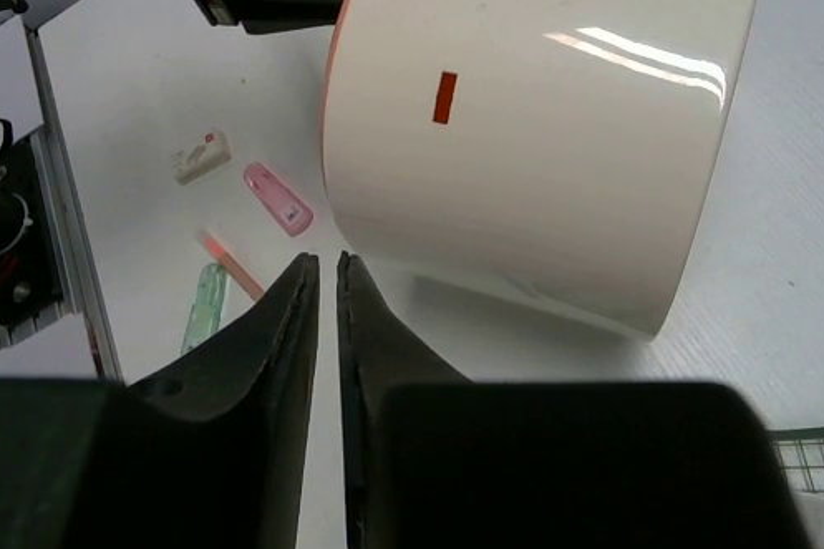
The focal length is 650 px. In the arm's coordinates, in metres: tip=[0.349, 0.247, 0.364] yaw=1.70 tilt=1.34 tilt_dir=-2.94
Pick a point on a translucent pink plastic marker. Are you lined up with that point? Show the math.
Translucent pink plastic marker: at (277, 198)
Spot straight below the gripper: (508, 425)
Error right in the picture: about -0.181 m
Error up in the picture: about 0.195 m
Picture right, in the arm's axes = (cos(yaw), sin(yaw)) = (cos(1.70), sin(1.70)) = (-0.129, 0.992)
Picture up, in the arm's axes = (-sin(yaw), cos(yaw)) = (-0.992, -0.129)
Move = error right * picture right + error up * picture up = -0.181 * (-0.129, 0.992) + 0.195 * (-0.992, -0.129) = (-0.170, -0.205) m
Goal = tip + move = (0.349, 0.247) + (-0.170, -0.205) = (0.179, 0.042) m
Distance to move = sqrt((-0.170)^2 + (-0.205)^2) = 0.266 m
Lined up (within 0.02 m)? 0.266 >= 0.02, so no
